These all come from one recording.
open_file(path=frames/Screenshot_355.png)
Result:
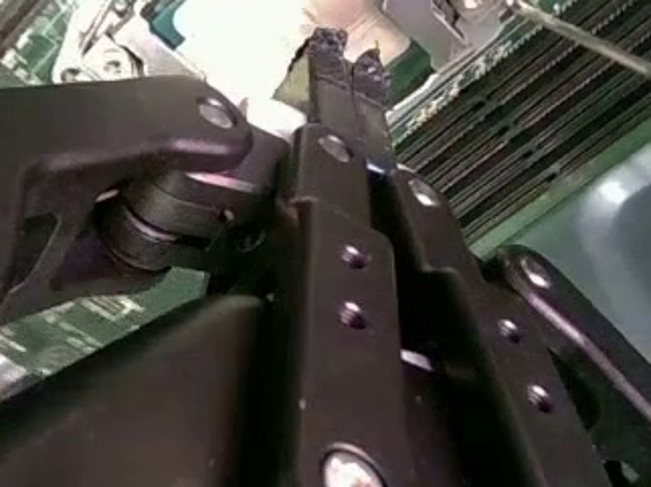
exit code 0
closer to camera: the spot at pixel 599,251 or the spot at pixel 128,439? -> the spot at pixel 128,439
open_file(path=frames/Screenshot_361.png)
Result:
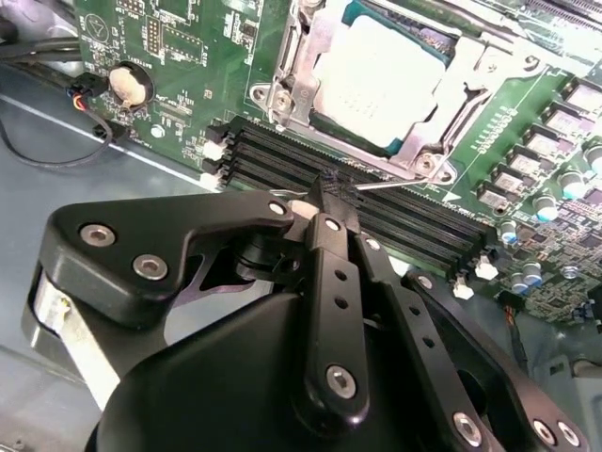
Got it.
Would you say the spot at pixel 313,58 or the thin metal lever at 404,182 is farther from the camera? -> the thin metal lever at 404,182
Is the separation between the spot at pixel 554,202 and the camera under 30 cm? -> yes
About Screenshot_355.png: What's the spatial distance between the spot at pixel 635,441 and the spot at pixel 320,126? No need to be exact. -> 6 cm
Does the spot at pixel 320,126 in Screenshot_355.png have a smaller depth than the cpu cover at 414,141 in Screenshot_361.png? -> yes
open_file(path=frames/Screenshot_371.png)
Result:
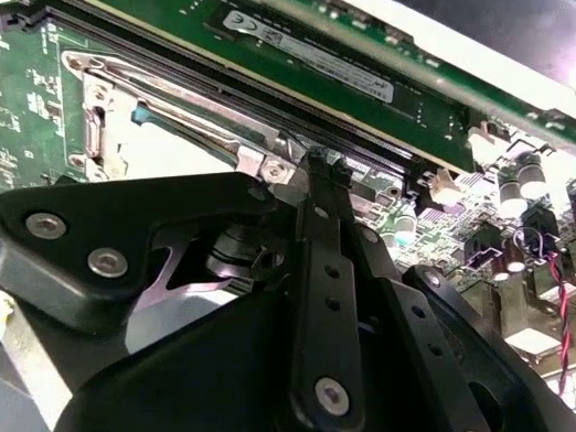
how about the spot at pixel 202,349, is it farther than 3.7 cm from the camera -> yes
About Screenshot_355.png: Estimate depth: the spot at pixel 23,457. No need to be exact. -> 6 cm
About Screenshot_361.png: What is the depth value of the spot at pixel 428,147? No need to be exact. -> 16 cm
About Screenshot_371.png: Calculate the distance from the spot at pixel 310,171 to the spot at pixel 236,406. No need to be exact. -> 9 cm
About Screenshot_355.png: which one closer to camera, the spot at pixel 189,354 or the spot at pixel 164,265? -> the spot at pixel 189,354
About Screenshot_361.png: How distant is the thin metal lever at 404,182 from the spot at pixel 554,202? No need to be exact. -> 6 cm
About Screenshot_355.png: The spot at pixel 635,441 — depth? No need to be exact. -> 10 cm
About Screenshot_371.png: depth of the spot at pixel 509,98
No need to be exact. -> 5 cm
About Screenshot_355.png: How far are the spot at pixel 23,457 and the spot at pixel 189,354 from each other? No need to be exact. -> 2 cm
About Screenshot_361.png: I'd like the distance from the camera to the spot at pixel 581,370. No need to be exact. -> 17 cm
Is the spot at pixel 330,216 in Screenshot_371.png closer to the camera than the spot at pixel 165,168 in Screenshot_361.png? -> yes
